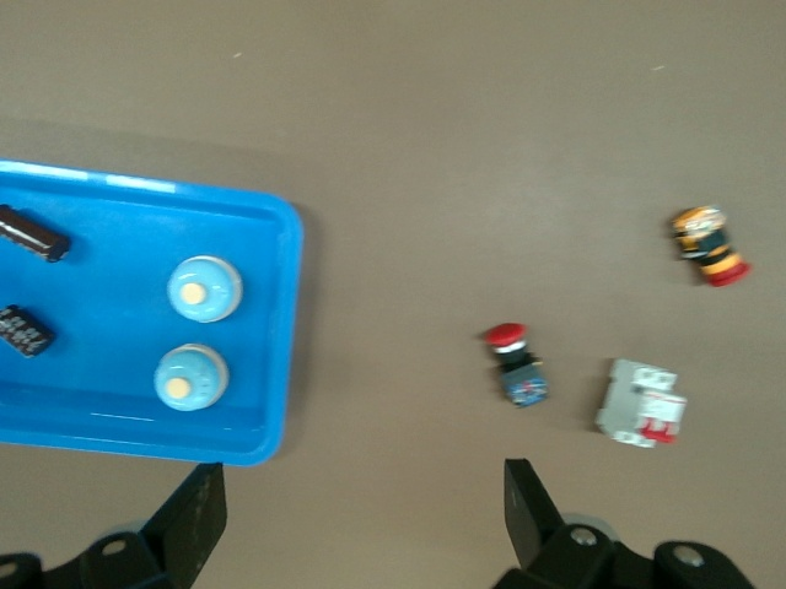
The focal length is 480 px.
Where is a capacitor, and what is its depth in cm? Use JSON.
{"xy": [31, 234], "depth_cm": 42.6}
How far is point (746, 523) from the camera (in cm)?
52.0
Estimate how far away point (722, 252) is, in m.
0.453
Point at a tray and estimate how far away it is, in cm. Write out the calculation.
Pixel: (276, 319)
Opposite edges: (126, 454), (153, 180)
Apparent size = sqrt((153 - 126)**2 + (454 - 180)**2) = 275 px
Real size ~ 26.0 cm
Depth = focal length * real size / apparent size = 480 * 26.0 / 275 = 45.4 cm
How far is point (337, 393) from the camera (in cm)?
48.5
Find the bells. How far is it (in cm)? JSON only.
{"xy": [205, 288], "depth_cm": 42.1}
